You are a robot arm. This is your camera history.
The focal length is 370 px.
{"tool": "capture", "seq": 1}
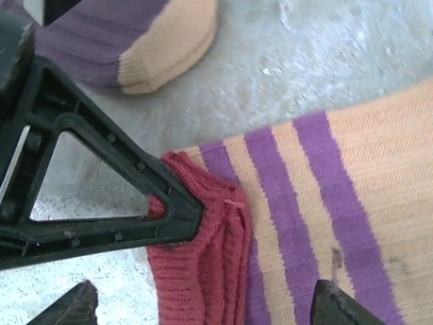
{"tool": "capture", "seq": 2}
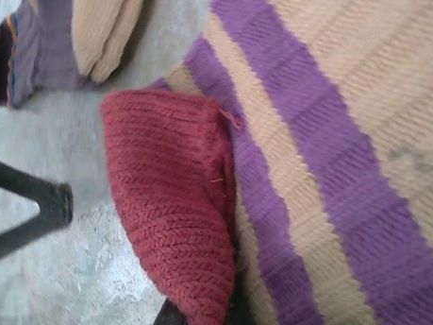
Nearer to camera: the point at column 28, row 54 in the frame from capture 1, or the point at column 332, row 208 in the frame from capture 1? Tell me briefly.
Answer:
Closer: the point at column 28, row 54 in the frame from capture 1
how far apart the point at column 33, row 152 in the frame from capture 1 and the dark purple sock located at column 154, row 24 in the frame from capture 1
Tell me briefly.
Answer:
That's roughly 0.087 m.
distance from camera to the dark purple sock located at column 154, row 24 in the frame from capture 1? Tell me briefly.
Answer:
Depth: 0.164 m.
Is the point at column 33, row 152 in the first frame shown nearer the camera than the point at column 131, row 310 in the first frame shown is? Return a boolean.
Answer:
true
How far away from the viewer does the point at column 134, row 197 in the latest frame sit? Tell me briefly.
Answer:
The camera is 0.089 m from the point at column 134, row 197 in the latest frame.
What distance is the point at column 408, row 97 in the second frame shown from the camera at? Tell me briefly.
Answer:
Looks like 0.072 m.
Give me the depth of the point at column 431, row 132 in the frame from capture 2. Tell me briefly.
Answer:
The depth is 0.068 m.
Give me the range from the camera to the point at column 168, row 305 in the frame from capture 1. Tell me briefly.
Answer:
Its depth is about 0.135 m.
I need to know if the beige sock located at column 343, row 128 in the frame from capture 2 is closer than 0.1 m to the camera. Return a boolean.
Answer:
true
